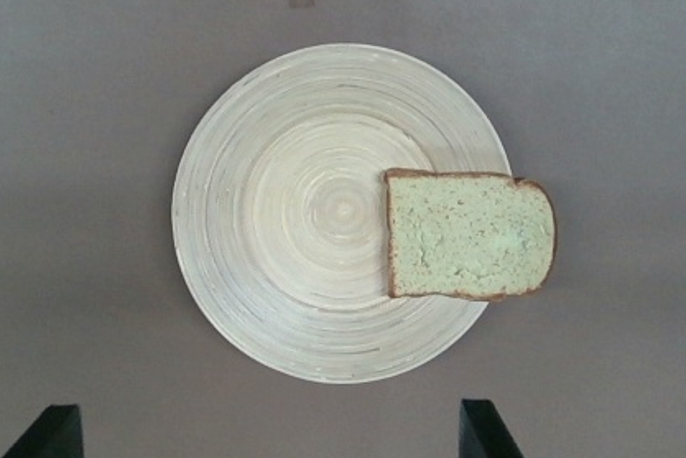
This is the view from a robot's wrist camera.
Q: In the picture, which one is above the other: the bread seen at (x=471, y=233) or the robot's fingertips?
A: The bread seen at (x=471, y=233).
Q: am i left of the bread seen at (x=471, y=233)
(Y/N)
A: Y.
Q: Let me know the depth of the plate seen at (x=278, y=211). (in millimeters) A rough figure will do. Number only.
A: 585
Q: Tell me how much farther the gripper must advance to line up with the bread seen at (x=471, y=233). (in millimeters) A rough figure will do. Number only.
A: 382
